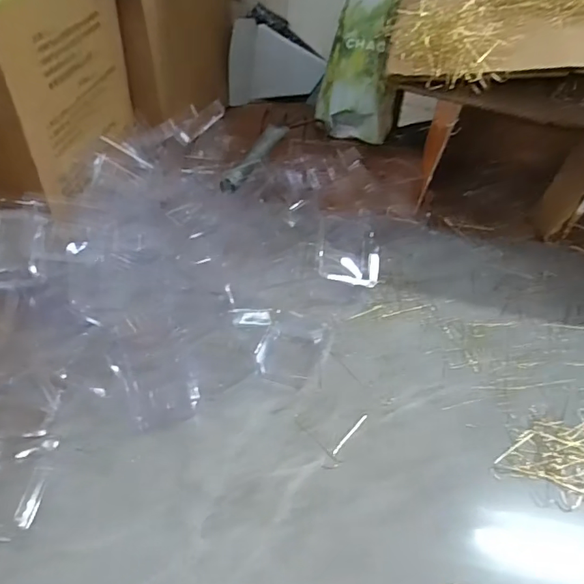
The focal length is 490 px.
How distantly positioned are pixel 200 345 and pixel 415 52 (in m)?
0.371

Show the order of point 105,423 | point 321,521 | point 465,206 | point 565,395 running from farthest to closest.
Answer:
point 465,206, point 565,395, point 105,423, point 321,521

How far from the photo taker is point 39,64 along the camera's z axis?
53.0 cm

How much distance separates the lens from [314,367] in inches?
20.04

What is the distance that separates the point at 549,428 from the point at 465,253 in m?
0.271

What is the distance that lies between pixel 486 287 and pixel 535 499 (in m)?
0.281

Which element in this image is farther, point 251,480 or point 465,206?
point 465,206

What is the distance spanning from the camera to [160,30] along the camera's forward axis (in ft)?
2.401

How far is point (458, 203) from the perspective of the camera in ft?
2.419

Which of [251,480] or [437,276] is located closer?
[251,480]

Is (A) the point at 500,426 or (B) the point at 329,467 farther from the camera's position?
(A) the point at 500,426

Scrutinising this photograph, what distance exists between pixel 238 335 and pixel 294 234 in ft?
0.628

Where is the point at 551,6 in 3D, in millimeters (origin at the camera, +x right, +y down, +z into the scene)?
(288, -315, 592)

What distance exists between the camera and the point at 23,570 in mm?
349

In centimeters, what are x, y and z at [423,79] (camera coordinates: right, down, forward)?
(13.3, -21.3, 52.8)

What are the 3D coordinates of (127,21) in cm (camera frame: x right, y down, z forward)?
(-22.7, -36.8, 70.7)

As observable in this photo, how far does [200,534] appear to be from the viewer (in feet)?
1.229

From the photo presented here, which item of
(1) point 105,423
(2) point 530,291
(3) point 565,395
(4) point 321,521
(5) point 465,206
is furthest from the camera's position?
(5) point 465,206

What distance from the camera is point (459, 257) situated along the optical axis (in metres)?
0.668

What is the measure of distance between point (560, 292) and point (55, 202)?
0.619 meters

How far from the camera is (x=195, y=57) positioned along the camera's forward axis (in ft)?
2.766

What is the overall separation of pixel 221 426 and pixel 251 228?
267 mm

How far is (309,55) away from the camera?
1.001 meters
